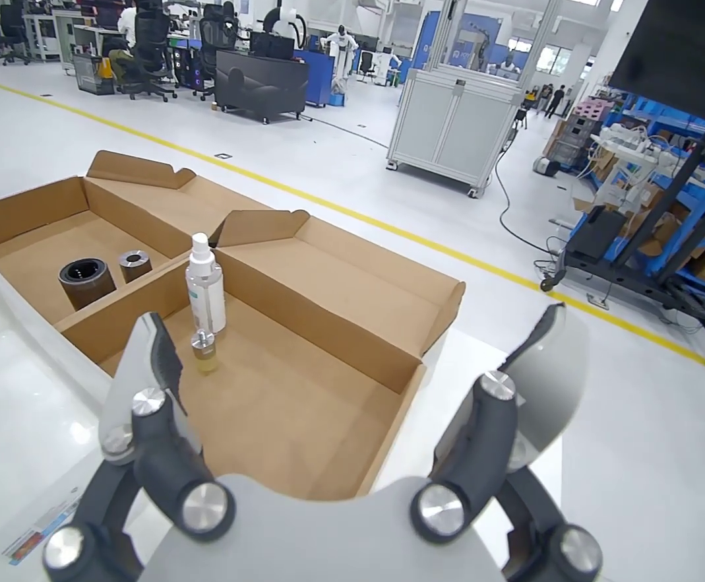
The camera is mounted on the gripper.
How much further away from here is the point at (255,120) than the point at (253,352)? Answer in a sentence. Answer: From the viewpoint, the point at (255,120) is farther than the point at (253,352) by approximately 3.30 metres.
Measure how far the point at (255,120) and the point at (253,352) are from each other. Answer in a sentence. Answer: The straight-line distance between the point at (255,120) and the point at (253,352) is 4.07 metres.
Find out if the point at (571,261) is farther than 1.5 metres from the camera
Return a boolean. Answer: true
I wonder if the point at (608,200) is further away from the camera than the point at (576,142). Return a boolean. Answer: false
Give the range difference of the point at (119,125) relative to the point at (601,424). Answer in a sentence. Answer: The depth of the point at (119,125) exceeds that of the point at (601,424) by 1.48 metres.
